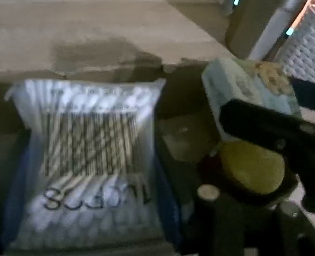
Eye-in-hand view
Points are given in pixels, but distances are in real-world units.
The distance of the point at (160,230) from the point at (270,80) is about 114 millimetres.
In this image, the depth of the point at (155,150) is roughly 110 millimetres.
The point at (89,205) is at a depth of 97 millimetres.
